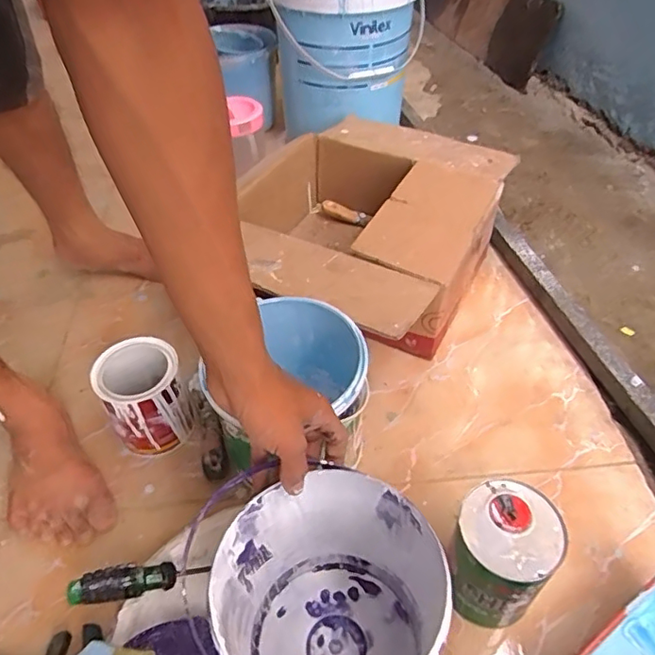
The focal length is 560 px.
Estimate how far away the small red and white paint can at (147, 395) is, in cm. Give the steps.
Opposite edges: (125, 339), (159, 454)
Real size ≈ 15.7 cm
Apparent size = √((159 − 125)² + (454 − 339)²) = 120 px
Distance from the camera = focal length × real size / apparent size = 560 × 15.7 / 120 = 73.3 cm
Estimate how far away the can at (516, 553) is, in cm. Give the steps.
Opposite edges: (505, 478), (505, 627)
Real size ≈ 15.4 cm
Apparent size = 627 − 478 = 149 px
Distance from the camera = focal length × real size / apparent size = 560 × 15.4 / 149 = 57.9 cm
